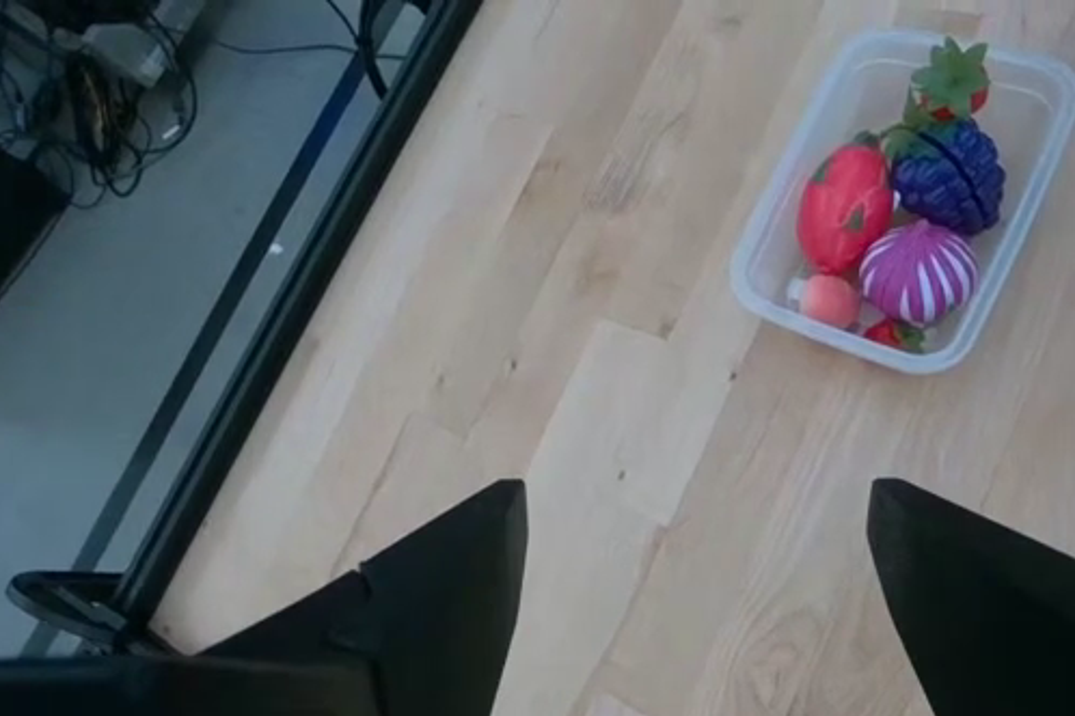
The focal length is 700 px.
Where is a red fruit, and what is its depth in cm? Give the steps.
Position in the image: (847, 195)
Edges: (807, 259), (883, 157)
Size in the image = sqrt((883 - 807)**2 + (259 - 157)**2) = 127 px
Real size ~ 6.2 cm
Depth = focal length * real size / size in the image = 700 * 6.2 / 127 = 34.2 cm
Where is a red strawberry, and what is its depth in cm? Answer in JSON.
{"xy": [890, 333], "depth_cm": 35.0}
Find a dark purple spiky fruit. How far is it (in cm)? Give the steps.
Position in the image: (948, 173)
Edges: (892, 176), (1004, 176)
Size in the image = 1004 - 892 = 112 px
Real size ~ 5.2 cm
Depth = focal length * real size / size in the image = 700 * 5.2 / 112 = 32.5 cm
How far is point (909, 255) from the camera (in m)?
0.332
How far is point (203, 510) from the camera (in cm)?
47.2
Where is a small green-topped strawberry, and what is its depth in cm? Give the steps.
Position in the image: (948, 83)
Edges: (914, 78), (989, 78)
Size in the image = 989 - 914 = 75 px
Real size ~ 3.5 cm
Depth = focal length * real size / size in the image = 700 * 3.5 / 75 = 32.7 cm
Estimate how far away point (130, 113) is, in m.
2.029
